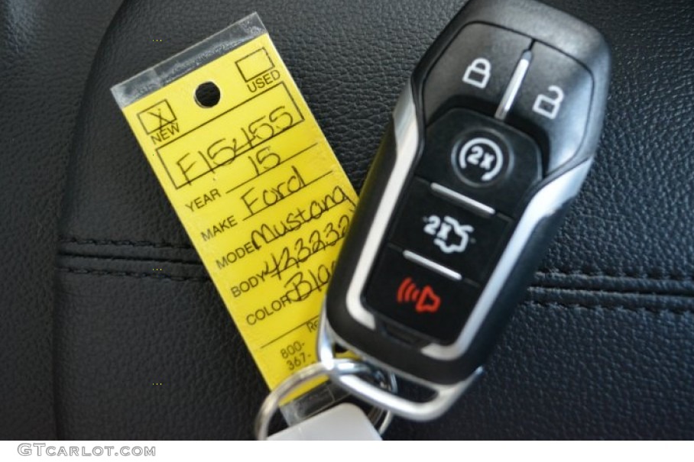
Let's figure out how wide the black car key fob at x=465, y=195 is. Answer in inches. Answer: ~1.4in
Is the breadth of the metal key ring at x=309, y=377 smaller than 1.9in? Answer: yes
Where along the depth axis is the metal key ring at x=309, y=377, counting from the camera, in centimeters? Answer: ~20.3cm
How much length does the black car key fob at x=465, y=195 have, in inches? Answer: ~3.1in
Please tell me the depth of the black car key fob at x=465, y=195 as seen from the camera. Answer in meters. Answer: ~0.195m
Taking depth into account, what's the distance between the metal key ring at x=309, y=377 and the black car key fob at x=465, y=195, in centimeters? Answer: ~4.5cm
